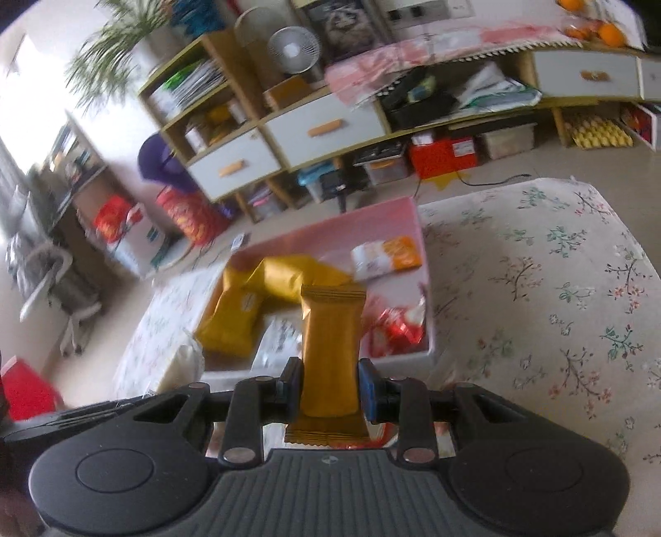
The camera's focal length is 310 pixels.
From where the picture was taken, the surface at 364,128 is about 90.0 cm away.
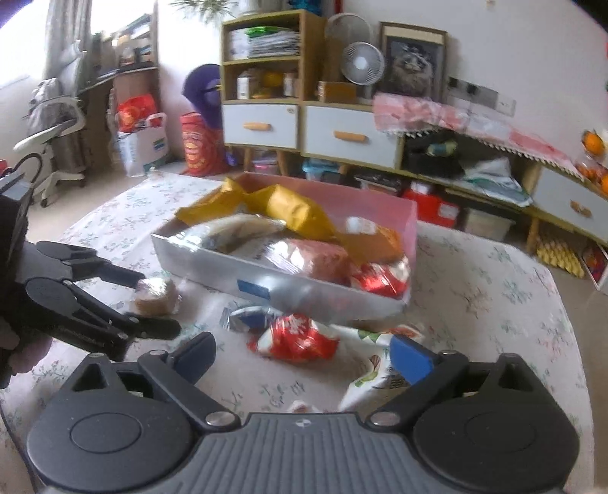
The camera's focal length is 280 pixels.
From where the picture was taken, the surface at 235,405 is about 17.6 cm away.
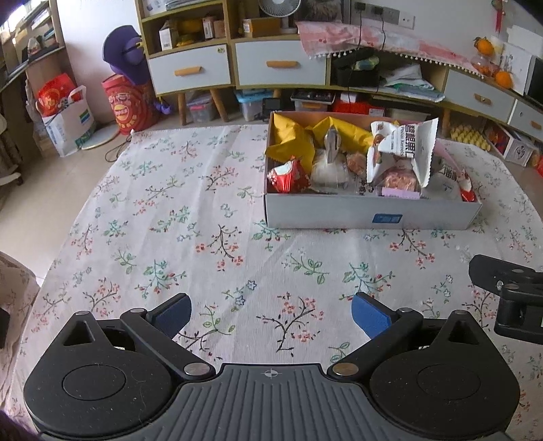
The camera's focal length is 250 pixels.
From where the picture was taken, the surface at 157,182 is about 33.9 cm away.
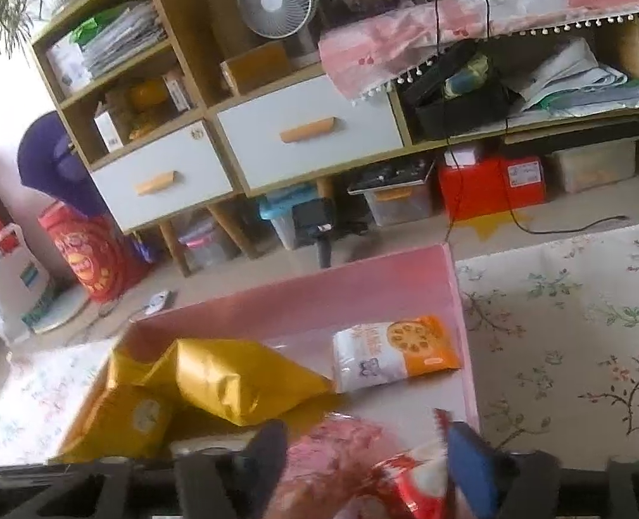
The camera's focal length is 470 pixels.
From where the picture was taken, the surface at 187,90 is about 112.0 cm away.
